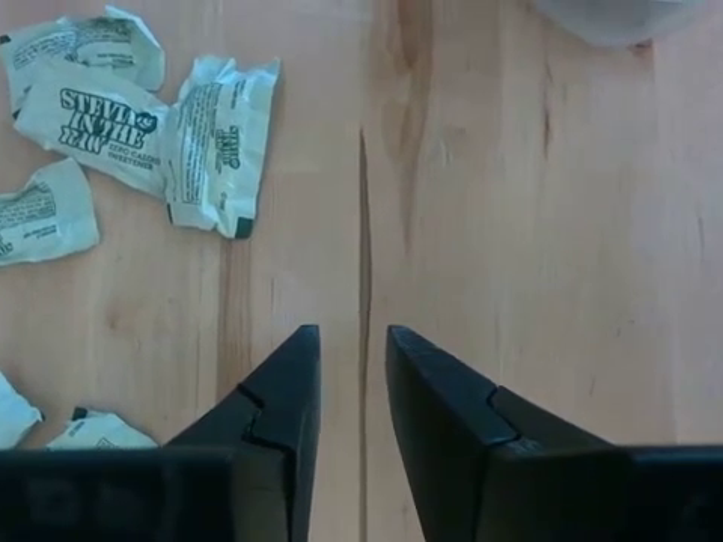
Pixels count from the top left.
**Which would the camera see as farther away: the surface at [300, 375] or the surface at [98, 139]?**
the surface at [98, 139]

**Which would the camera see as farther away: the surface at [476, 202] or the surface at [613, 515]?**
the surface at [476, 202]

**Depth of the surface at [198, 258] from the viewer?**
0.149m

**Please report the distance between the lens and the surface at [675, 264].**
0.147m

**How far is the surface at [92, 330] from me, looking through this camera?**
0.148m

**Let me check the distance from the surface at [675, 264] to the surface at [92, 330].**
0.175m

